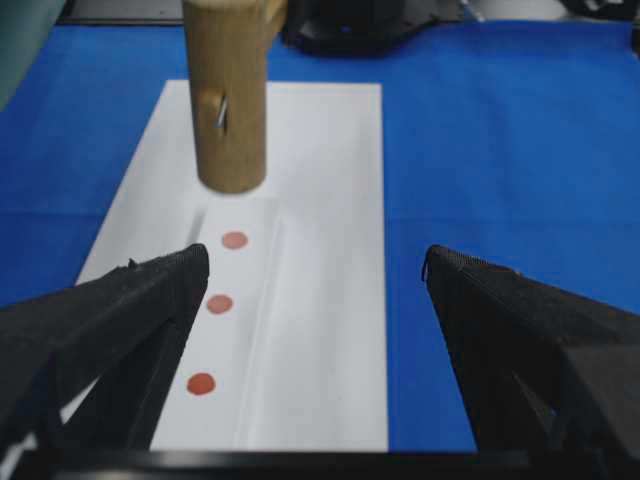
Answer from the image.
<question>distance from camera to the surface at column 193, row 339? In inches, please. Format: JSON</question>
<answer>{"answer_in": 15.7}</answer>
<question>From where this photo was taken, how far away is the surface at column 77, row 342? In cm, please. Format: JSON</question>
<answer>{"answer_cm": 9.7}</answer>
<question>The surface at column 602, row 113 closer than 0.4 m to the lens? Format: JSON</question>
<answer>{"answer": false}</answer>
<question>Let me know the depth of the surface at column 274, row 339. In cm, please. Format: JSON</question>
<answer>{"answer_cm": 42.1}</answer>
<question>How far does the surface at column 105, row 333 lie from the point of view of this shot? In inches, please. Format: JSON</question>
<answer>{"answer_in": 4.2}</answer>
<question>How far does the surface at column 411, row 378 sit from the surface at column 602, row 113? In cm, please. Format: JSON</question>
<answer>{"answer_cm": 37.8}</answer>
